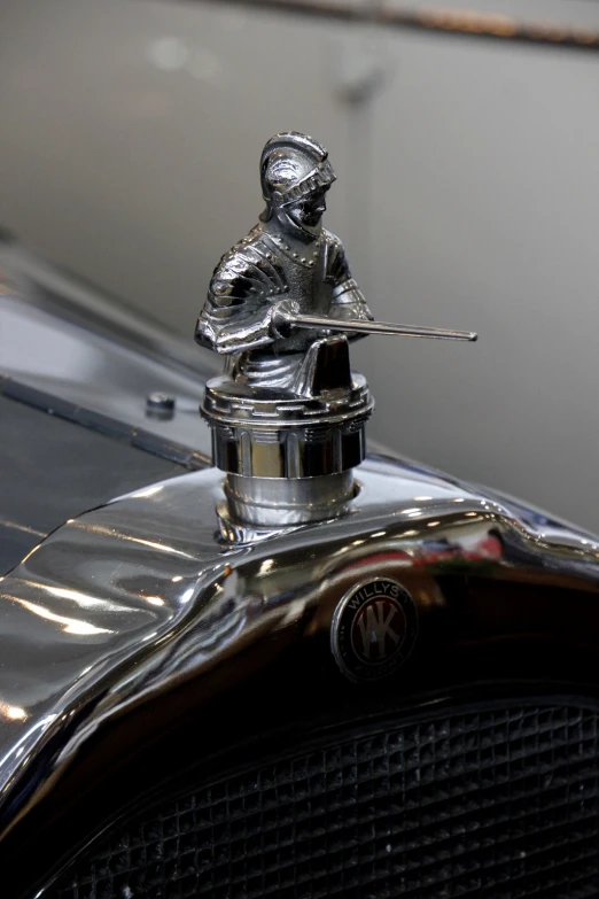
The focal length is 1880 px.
> In this image, is the chrome knight hood ornament narrower than 30 centimetres?
yep
> Check the length of the knight figure. Give it in cm.
10.6
> What is the longest measurement of the chrome knight hood ornament, in cm?
16.6
> Quick check: width of the knight figure, in cm?
6.1
> The round enamel badge width, in cm?
4.4
> How long is the chrome lance at its longest point, in cm?
8.5
> How far away does the chrome lance sit from the point where this was shot, in cm?
78.3
